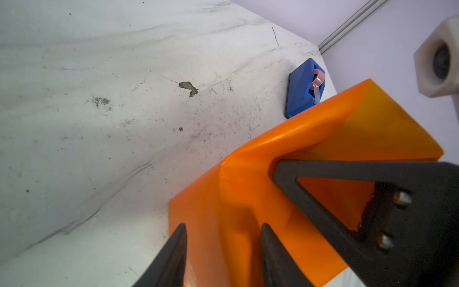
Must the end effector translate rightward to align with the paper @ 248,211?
yes
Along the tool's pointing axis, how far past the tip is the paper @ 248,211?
Depth-wise, along the approach, the paper @ 248,211 lies in front of the fingers by 0.4in.
